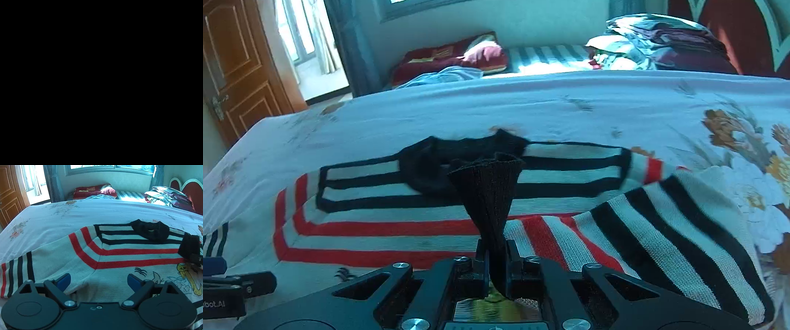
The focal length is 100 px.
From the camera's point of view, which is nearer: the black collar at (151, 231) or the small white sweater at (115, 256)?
the small white sweater
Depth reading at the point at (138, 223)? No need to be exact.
approx. 0.34 meters
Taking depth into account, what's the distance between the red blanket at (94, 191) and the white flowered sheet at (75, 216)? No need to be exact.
approx. 1.23 meters
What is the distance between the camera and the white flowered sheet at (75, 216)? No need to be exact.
approx. 0.39 meters
